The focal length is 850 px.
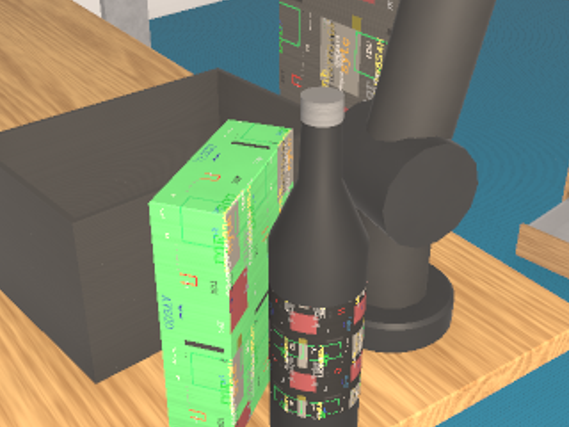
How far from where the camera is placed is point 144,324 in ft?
2.567

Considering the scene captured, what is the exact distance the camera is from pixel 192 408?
0.696 m

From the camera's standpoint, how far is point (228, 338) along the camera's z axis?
645 mm

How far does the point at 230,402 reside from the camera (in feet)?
2.227

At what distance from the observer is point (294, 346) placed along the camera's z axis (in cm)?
64.4

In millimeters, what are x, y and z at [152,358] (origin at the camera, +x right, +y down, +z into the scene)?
(-125, 137, 801)

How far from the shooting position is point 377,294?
805 millimetres

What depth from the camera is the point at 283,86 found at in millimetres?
1066

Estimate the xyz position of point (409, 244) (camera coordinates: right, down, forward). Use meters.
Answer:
(0.111, 0.028, 0.751)

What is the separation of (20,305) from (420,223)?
0.412 metres

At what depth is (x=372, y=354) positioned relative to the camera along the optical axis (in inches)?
31.70

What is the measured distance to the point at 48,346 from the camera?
817 millimetres

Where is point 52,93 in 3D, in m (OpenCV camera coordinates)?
(-0.368, -0.190, 1.355)
